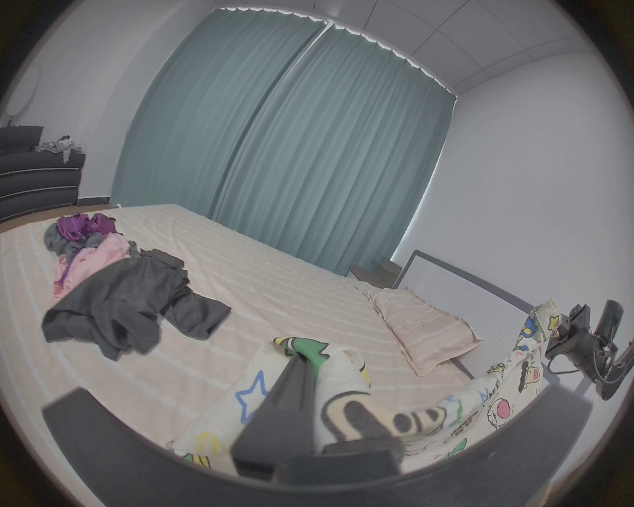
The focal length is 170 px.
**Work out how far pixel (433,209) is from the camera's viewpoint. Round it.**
133 cm.

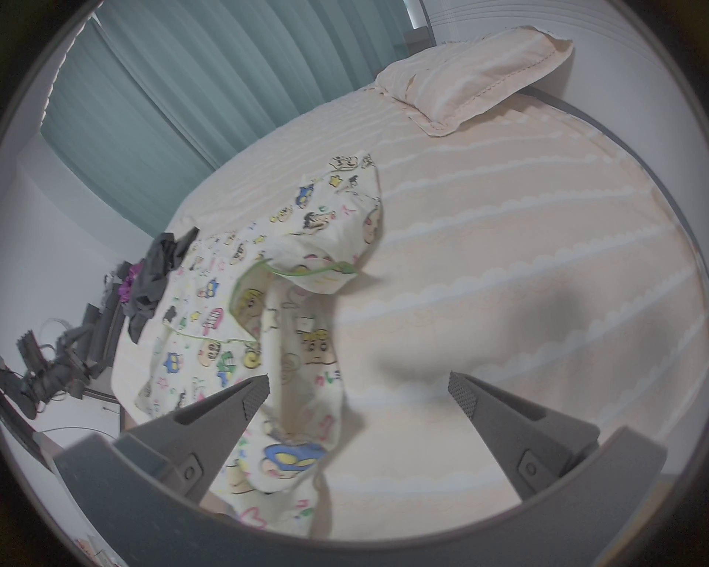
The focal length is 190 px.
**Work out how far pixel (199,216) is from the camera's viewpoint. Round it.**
59 cm.

